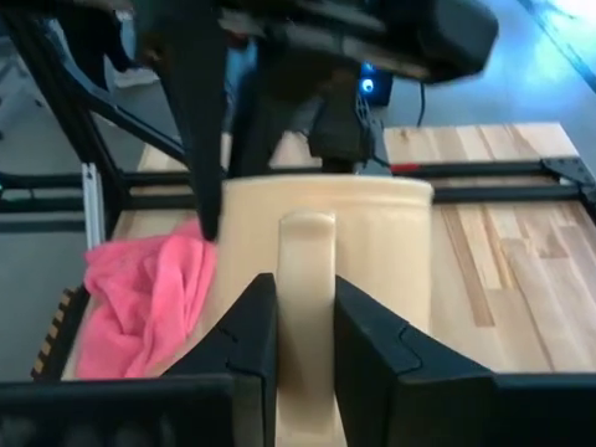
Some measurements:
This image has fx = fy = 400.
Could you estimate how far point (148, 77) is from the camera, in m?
Roughly 2.460 meters.
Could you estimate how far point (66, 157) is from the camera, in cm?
Depth: 208.2 centimeters.
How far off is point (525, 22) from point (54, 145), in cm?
That's roughly 306.3 centimeters.
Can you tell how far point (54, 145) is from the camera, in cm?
Depth: 214.7 centimeters.
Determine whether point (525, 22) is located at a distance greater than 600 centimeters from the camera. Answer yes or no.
No.
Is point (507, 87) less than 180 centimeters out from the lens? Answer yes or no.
No.
